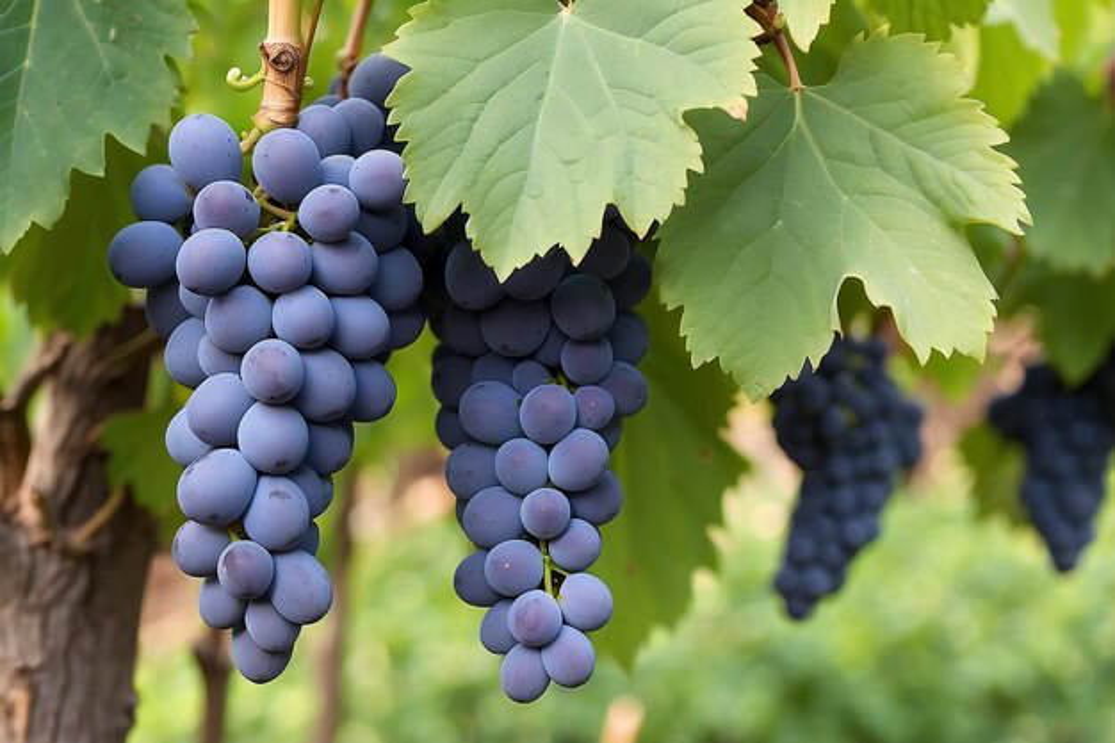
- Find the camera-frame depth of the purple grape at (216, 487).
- about 557 mm
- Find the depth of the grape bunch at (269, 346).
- about 566 mm
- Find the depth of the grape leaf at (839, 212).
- about 621 mm
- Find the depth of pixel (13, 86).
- about 629 mm
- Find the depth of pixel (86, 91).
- about 633 mm
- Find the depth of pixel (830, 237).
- about 616 mm
